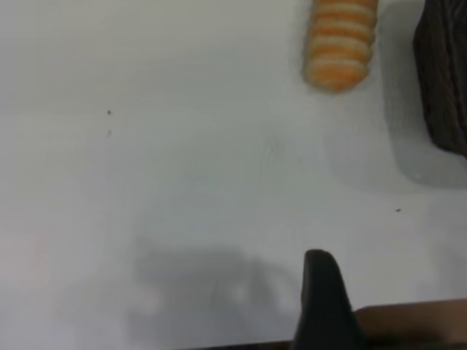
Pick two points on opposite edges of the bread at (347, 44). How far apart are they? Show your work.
Physical size ~ 6.0 cm
Edge pixels: (307, 41), (371, 47)
Size in the image = sqrt((371 - 307)**2 + (47 - 41)**2) = 64 px
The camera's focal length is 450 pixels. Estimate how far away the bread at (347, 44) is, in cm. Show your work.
Depth = focal length * physical size / size in the image = 450 * 6.0 / 64 = 42.2 cm
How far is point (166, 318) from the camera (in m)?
0.413
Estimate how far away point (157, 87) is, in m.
0.449
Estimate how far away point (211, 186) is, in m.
0.434
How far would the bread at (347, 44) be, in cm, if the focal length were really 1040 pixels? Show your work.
Depth = focal length * physical size / size in the image = 1040 * 6.0 / 64 = 97.5 cm
